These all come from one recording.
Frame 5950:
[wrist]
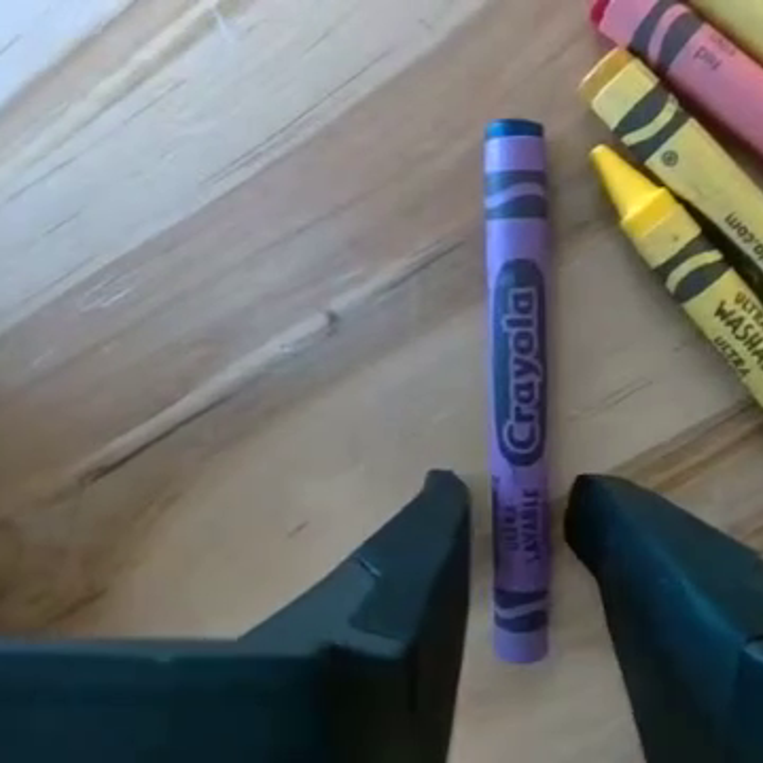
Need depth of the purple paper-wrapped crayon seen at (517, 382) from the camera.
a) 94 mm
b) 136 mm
a
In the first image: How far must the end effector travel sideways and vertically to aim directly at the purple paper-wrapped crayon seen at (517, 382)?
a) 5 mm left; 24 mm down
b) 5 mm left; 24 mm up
b
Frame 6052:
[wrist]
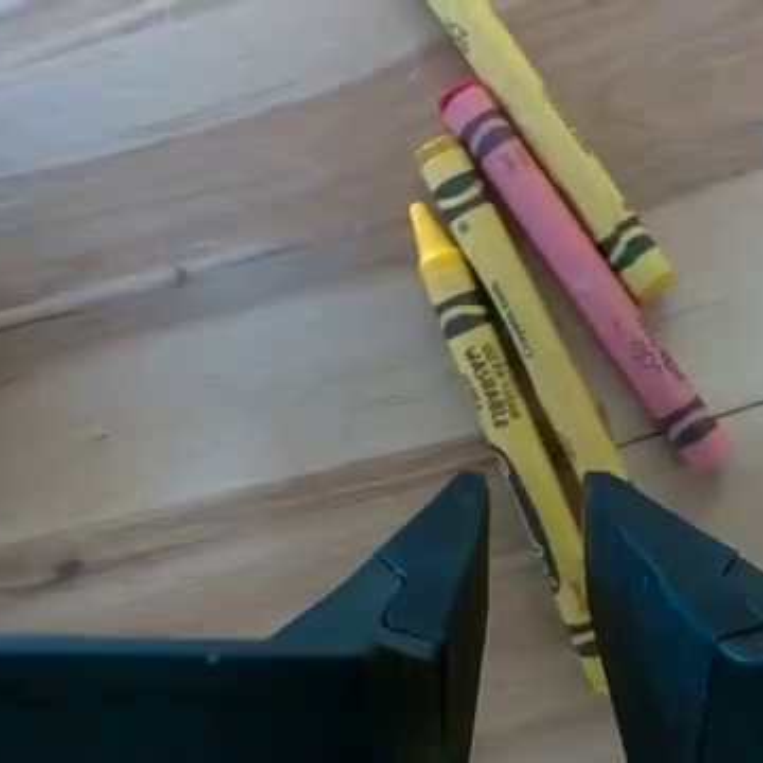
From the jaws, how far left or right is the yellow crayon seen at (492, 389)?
8 mm left.
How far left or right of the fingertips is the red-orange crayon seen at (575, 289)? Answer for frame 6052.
6 mm right.
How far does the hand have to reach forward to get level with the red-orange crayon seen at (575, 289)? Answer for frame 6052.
20 mm.
